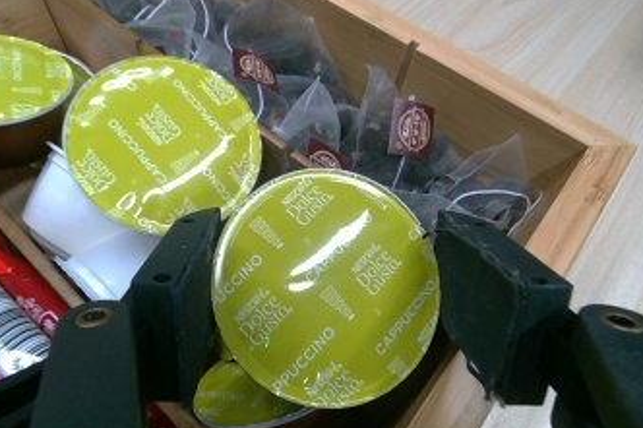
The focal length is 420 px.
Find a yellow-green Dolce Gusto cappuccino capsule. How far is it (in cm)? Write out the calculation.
Location: (324, 266)
Edge pixels: (326, 169), (326, 407)
Size in pixels = 407 - 169 = 238 px
Physical size ≈ 4.9 cm
Depth = focal length × physical size / size in pixels = 420 × 4.9 / 238 = 8.6 cm
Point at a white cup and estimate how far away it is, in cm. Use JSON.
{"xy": [70, 225], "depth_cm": 13.9}
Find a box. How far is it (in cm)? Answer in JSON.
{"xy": [425, 419], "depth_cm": 8.9}
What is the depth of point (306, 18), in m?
0.171
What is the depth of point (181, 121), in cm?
11.9
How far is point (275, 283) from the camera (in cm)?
8.6
